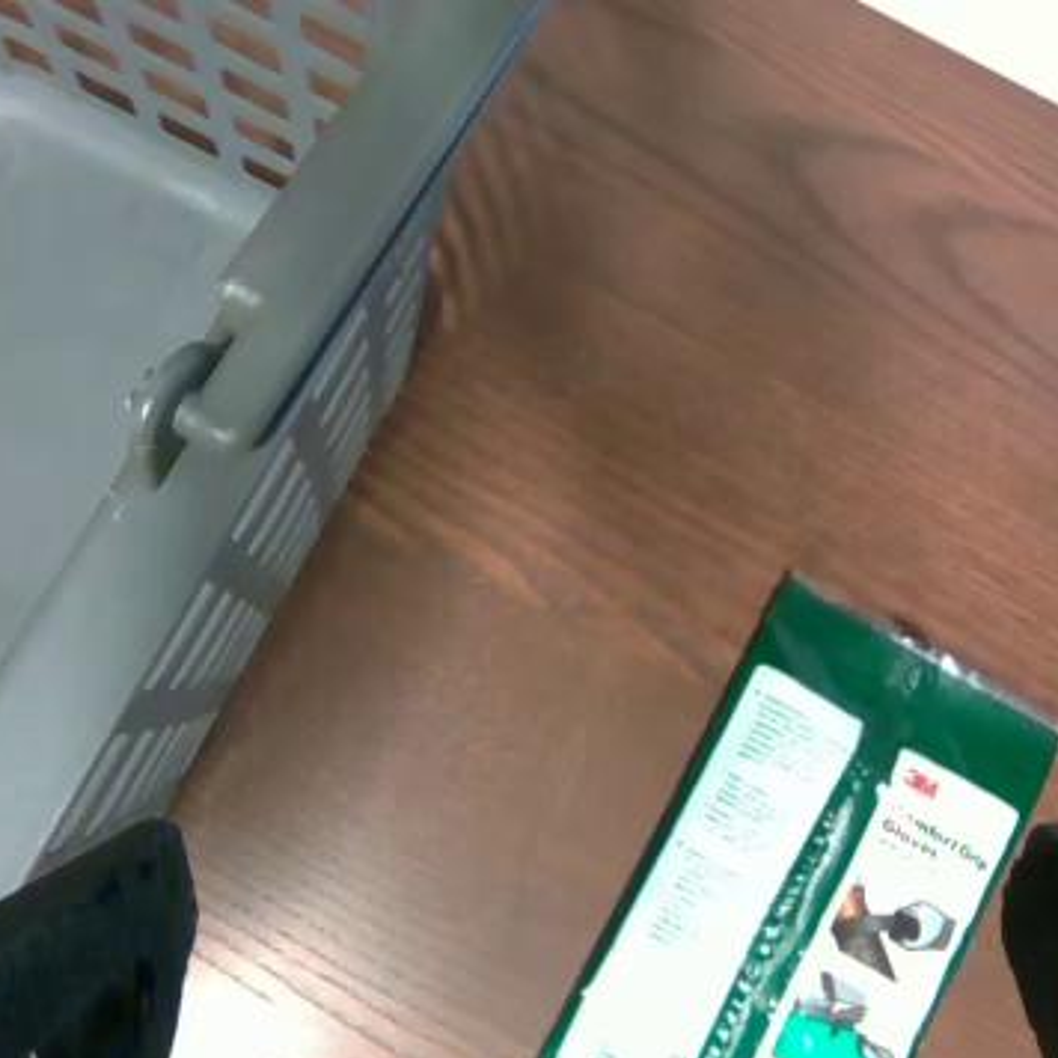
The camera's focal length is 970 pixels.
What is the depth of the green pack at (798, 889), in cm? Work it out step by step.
Actual size ≈ 13.6 cm
Edges: (662, 820), (956, 970)
Size in pixels = sqrt((956 - 662)^2 + (970 - 820)^2) = 330 px
Distance from the camera = focal length * actual size / size in pixels = 970 * 13.6 / 330 = 40.0 cm
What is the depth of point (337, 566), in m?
0.399
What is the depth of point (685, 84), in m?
0.469
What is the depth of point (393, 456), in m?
0.412
